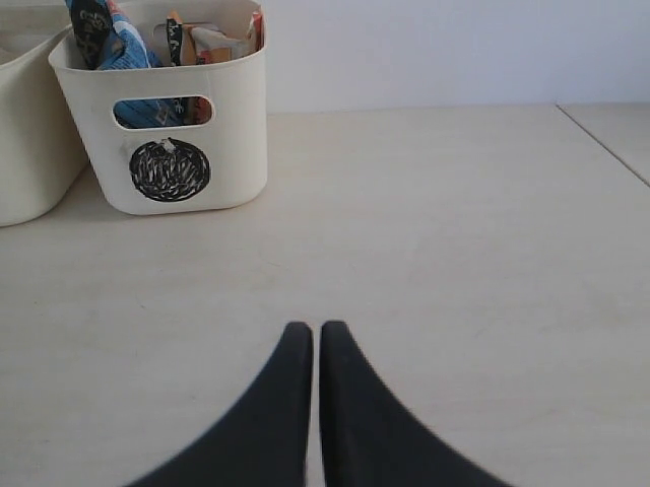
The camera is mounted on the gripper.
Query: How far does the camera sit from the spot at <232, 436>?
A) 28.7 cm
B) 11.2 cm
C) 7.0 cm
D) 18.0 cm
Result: C
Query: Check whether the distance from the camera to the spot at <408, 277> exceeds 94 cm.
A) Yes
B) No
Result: B
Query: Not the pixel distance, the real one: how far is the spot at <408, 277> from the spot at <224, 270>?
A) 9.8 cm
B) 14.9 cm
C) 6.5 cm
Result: B
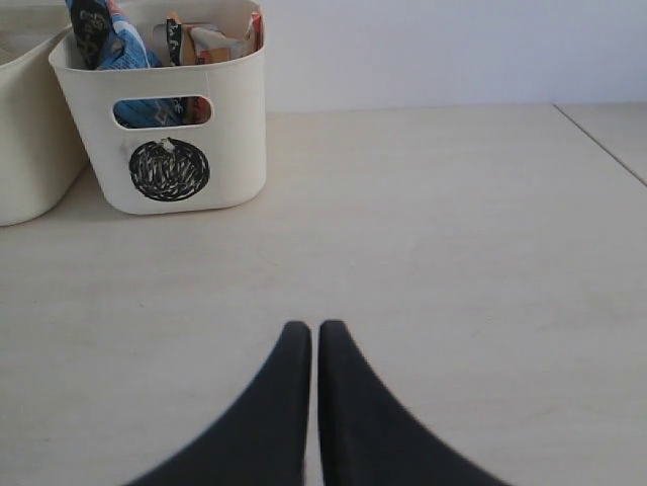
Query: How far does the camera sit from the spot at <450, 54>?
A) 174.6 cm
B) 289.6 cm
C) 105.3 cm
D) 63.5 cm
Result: D
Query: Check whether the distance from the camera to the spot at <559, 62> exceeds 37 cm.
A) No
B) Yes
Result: B
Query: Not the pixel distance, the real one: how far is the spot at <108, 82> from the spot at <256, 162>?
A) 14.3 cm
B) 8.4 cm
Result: A
